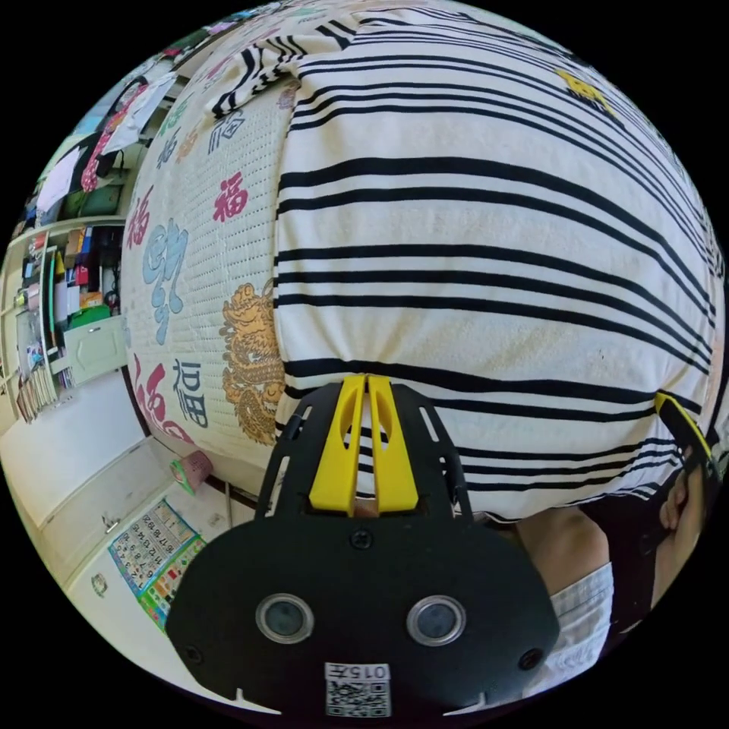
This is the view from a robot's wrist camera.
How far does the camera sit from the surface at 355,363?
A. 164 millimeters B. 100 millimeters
A
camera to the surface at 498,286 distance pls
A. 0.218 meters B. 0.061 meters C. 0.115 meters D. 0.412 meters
C
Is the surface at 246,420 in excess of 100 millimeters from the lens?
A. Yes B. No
A
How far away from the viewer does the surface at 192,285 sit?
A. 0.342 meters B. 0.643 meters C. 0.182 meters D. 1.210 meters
C
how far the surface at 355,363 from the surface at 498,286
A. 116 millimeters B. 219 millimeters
A
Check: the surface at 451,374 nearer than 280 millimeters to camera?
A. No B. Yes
B
